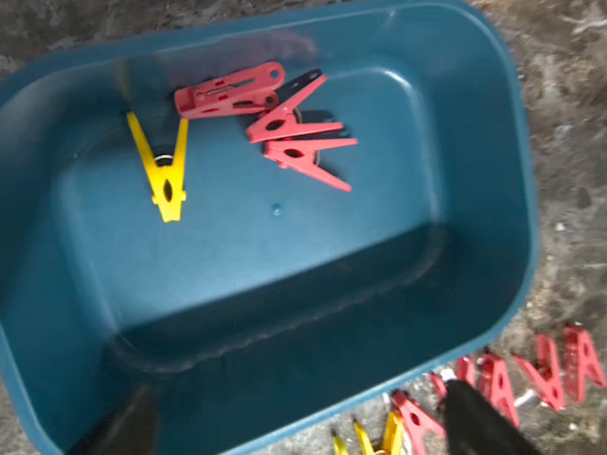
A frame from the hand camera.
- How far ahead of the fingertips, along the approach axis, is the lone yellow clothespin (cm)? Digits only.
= 10.9
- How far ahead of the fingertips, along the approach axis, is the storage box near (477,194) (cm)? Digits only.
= 12.7
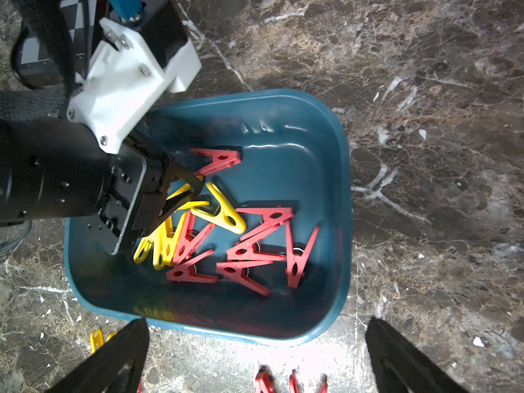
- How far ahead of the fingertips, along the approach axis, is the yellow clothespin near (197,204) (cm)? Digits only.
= 14.0
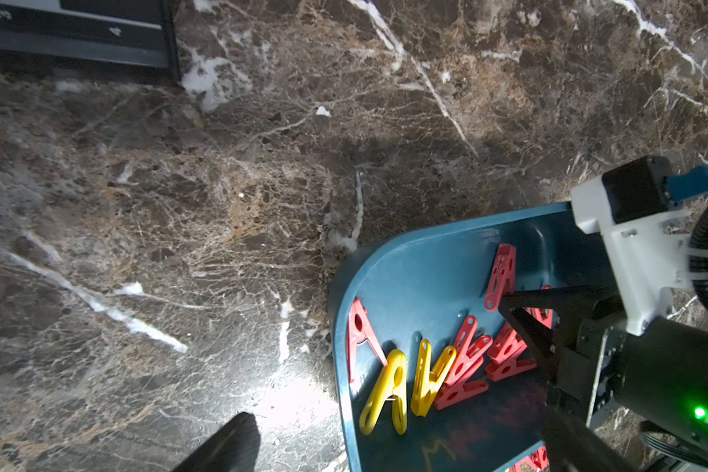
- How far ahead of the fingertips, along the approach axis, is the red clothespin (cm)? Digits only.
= 16.3
